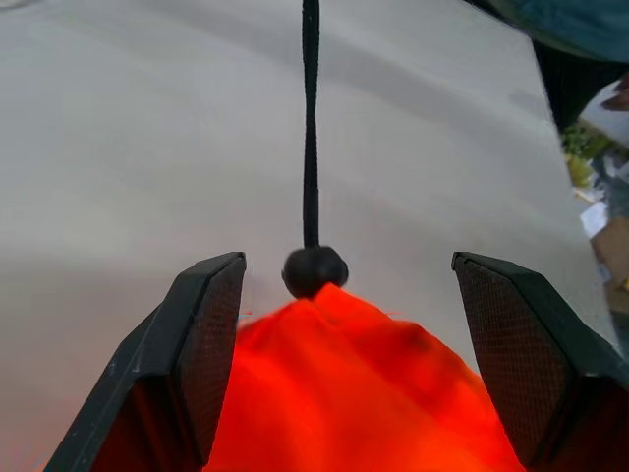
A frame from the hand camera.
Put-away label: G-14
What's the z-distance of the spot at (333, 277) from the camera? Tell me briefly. Close to 10.9 cm.
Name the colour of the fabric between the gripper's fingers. Bright orange-red
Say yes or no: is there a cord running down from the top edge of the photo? Yes
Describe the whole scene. Two dark gripper fingers reach in from the bottom of the view, with bright orange-red fabric between them. A black cord ending in a round black ball runs down to the top of the fabric, over a plain pale surface. At the right edge there is a blurry background with some greenery and assorted clutter.
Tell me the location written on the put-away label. G-14
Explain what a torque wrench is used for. It tightens a nut or bolt to a specific, chosen torque.
